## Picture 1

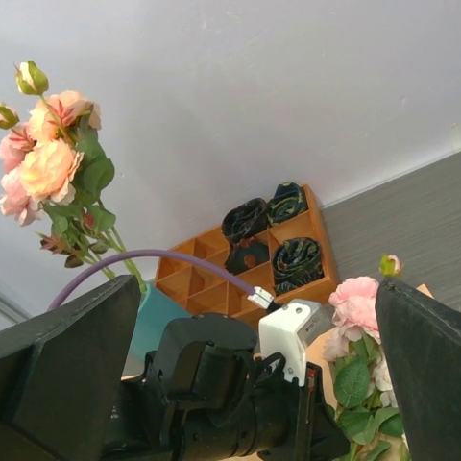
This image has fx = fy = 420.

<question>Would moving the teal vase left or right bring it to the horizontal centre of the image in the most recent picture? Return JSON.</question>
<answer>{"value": "right"}</answer>
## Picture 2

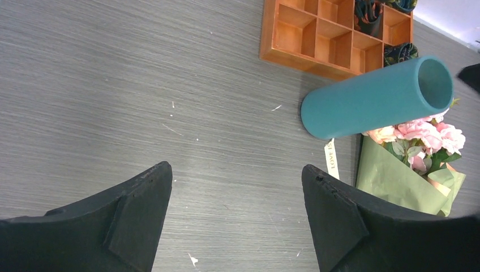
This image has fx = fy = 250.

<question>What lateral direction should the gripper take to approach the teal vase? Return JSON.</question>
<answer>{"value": "right"}</answer>
